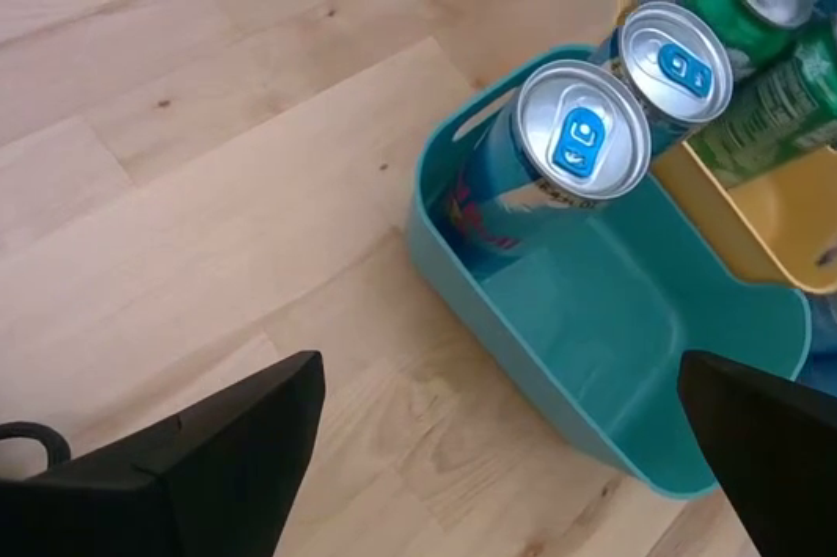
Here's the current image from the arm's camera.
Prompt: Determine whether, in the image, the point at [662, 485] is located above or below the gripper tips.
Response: below

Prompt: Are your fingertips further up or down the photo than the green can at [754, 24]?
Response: down

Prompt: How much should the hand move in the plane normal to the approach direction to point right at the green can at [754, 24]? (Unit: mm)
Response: right: 135 mm; up: 92 mm

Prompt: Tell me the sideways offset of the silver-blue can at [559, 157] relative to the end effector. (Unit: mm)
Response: right: 26 mm

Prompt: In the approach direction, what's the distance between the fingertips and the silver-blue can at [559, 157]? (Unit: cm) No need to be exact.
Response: 8 cm

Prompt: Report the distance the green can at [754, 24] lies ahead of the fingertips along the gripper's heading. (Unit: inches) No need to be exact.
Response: 7 in

